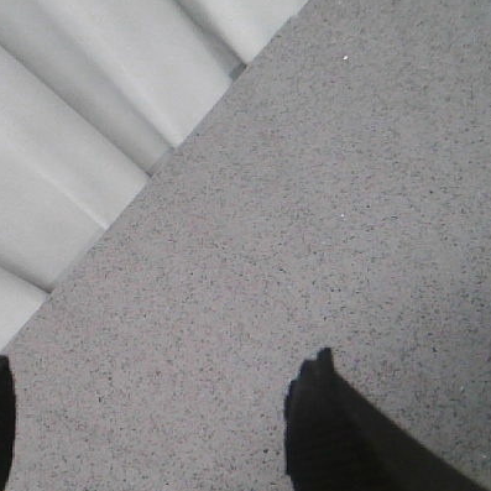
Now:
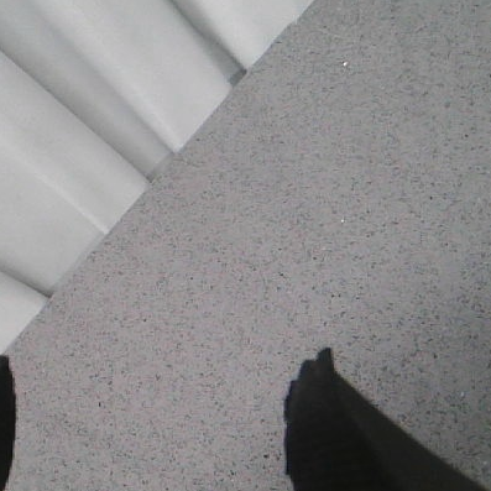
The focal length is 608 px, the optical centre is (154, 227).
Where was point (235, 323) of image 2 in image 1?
[235, 318]
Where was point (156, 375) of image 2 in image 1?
[156, 370]
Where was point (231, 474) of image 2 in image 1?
[231, 468]
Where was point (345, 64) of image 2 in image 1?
[345, 58]
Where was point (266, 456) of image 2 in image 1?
[266, 451]
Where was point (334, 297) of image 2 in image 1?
[334, 291]
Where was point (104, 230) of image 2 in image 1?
[104, 226]
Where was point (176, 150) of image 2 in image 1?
[176, 145]
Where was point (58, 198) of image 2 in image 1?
[58, 194]
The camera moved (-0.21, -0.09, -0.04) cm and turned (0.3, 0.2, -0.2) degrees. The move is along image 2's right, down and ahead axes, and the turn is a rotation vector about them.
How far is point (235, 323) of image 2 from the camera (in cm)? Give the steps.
In image 1: (235, 318)
Lens distortion: small
With the camera's turn undone = (235, 318) rotated by (-0.3, -0.2, 0.2) degrees = (233, 321)
Parallax in x = 233 - 235 = -2 px, too small to triangulate
Depth by eye ≈ 49.0 cm
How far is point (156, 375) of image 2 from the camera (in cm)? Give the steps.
In image 1: (156, 370)
Lens distortion: small
With the camera's turn undone = (156, 370) rotated by (-0.3, -0.2, 0.2) degrees = (153, 373)
Parallax in x = 153 - 156 = -3 px, too small to triangulate
Depth by eye ≈ 50.3 cm
